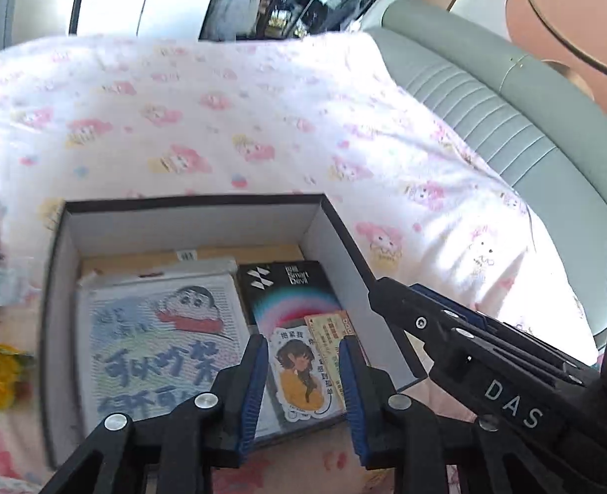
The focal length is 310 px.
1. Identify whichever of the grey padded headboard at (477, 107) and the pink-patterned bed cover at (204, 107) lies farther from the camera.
the grey padded headboard
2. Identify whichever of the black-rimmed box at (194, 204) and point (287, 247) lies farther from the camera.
point (287, 247)
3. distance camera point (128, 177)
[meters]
~0.432 meters
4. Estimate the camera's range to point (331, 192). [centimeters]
~60.1 centimeters
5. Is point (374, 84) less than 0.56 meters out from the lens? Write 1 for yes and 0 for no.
0
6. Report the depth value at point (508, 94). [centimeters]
~76.0 centimeters
